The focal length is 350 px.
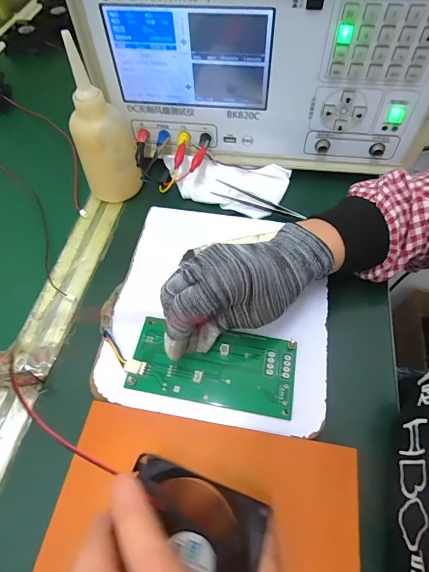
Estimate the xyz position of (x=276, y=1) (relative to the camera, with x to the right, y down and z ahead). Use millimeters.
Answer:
(53, -244, 302)

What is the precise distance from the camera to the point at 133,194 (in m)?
0.412

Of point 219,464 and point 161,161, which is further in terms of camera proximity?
point 161,161

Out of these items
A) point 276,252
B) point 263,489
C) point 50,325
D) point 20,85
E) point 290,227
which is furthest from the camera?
point 20,85

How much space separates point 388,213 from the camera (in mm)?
296

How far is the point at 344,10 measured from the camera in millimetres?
289

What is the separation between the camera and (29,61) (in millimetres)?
651

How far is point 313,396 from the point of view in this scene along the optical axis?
28.5 cm

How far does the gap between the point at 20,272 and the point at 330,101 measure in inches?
18.99

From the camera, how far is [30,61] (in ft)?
2.136

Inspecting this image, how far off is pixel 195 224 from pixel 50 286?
166mm

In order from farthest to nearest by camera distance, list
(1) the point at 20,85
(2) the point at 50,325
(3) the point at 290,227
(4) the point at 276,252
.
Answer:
(1) the point at 20,85
(2) the point at 50,325
(3) the point at 290,227
(4) the point at 276,252

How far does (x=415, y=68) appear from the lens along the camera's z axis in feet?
1.031

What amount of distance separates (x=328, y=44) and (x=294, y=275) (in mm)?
216

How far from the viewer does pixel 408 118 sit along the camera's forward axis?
1.169 feet

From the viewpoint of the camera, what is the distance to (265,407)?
0.902 ft

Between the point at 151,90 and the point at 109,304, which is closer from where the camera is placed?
the point at 109,304

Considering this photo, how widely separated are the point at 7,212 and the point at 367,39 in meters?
0.498

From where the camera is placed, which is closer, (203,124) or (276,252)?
(276,252)

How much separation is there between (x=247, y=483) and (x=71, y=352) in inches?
7.57

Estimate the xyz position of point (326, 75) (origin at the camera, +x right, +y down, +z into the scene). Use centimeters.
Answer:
(10.7, -20.2, 33.7)

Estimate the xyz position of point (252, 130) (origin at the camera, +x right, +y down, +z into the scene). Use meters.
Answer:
(0.043, -0.174, 0.394)

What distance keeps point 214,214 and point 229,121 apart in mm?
106
